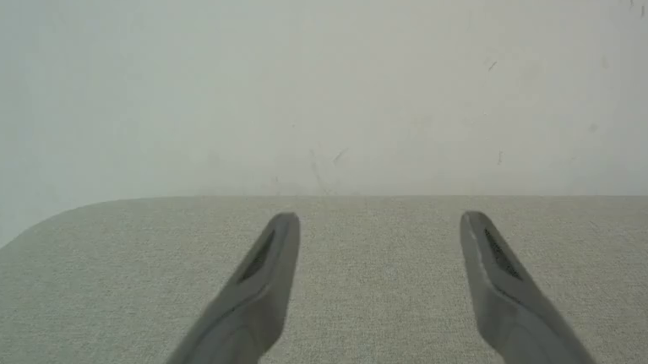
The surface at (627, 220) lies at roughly 0.361 m from the camera.
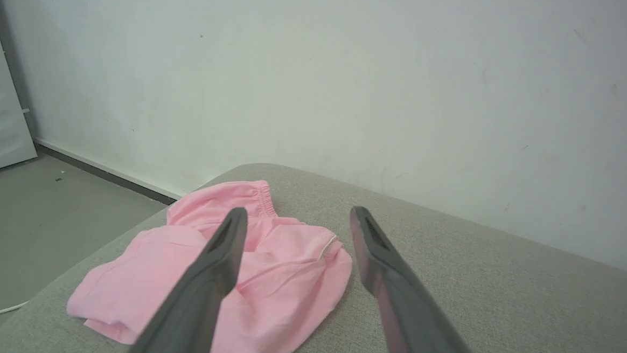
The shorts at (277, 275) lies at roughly 0.223 m from the camera.
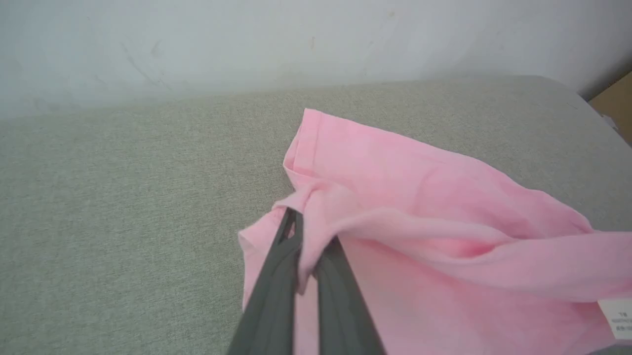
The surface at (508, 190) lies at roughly 0.253 m from the camera.
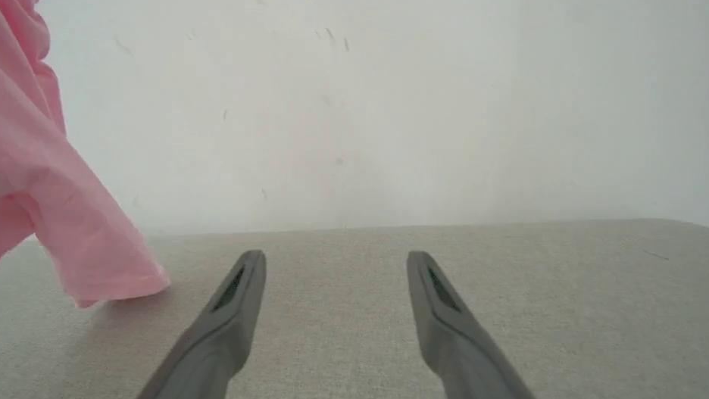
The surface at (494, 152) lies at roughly 0.519 m from the camera.
